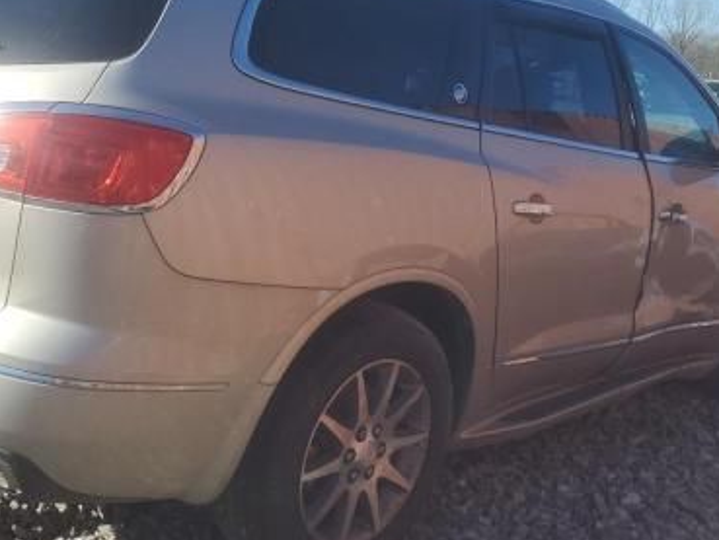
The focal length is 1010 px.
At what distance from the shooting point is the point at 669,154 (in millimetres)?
4065

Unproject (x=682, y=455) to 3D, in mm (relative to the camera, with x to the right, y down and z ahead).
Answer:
(1334, 764, 4340)

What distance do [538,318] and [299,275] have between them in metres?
1.17

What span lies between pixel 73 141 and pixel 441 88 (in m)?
1.25

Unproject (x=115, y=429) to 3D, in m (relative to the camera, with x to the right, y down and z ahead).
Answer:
(-0.55, 0.36, 2.27)

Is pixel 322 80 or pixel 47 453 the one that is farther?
pixel 322 80

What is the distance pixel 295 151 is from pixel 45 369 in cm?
79

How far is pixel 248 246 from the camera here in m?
2.36

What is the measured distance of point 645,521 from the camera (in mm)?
3637

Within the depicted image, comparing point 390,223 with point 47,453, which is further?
point 390,223

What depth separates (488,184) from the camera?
3.03m

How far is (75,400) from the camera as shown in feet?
7.24

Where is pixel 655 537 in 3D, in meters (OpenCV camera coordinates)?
(0.99, 0.89, 3.52)

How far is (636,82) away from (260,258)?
85.7 inches

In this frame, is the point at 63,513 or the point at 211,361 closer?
the point at 211,361

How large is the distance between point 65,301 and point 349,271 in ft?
2.45

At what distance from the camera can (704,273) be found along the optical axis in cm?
432

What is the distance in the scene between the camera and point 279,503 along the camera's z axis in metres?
2.65

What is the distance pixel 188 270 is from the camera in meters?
2.27

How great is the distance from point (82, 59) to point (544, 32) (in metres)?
1.81

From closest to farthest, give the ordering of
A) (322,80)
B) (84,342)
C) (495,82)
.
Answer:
(84,342) < (322,80) < (495,82)

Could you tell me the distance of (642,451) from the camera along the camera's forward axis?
14.2 feet

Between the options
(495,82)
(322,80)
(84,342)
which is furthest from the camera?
(495,82)
